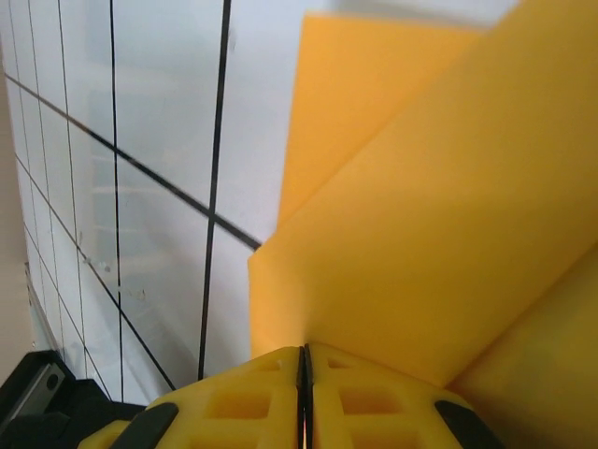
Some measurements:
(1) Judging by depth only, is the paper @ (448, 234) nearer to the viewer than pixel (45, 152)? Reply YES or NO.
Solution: YES.
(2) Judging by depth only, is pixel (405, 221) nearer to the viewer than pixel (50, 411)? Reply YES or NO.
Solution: YES.
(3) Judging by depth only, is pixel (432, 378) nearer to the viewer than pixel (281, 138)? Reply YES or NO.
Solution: YES.
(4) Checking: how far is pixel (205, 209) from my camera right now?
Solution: Roughly 132 millimetres.
